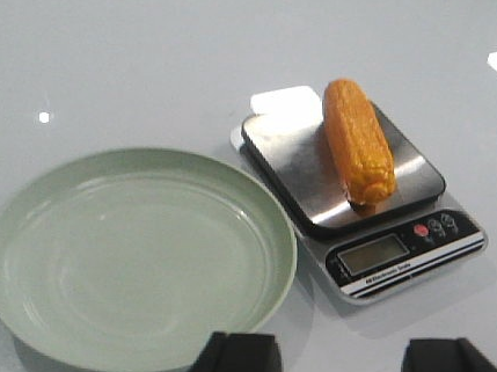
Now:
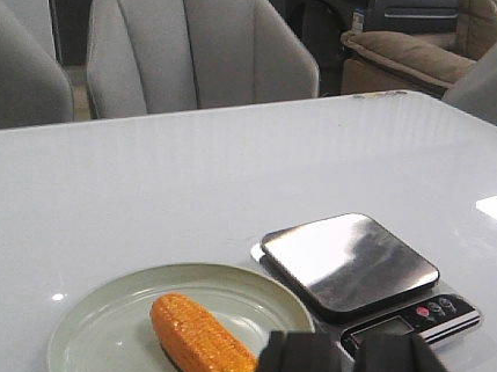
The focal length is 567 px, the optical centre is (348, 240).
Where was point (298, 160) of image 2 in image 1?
[291, 13]
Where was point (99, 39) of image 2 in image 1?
out of view
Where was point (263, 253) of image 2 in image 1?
[243, 140]
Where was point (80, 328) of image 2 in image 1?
[20, 228]
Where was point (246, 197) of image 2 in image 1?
[226, 60]
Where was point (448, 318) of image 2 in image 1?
[449, 239]
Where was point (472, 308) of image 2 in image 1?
[476, 229]
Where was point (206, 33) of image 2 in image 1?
out of view
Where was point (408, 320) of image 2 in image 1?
[403, 240]
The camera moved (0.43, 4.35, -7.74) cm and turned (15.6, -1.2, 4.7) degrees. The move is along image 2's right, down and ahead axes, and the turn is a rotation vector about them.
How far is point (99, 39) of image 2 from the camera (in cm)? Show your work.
Same point in image 1: out of view, so can't triangulate
Depth ≈ 105.1 cm
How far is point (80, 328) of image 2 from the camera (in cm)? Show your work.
Same point in image 1: (20, 228)
Lens distortion: small
Corrected for the turn = (20, 228) rotated by (-15.6, 1.2, -4.7) degrees = (30, 412)
Shift in y = 412 - 328 = 84 px
Pixels from centre = 412 - 240 = 172 px
Depth = (focal length × move down - pixels from centre × move ahead) / shift = (567 × 4.35 - 172 × (-7.74)) / 84 = (2466.45 - (-1331.28)) / 84 = 3797.73 / 84 = 45.2 cm
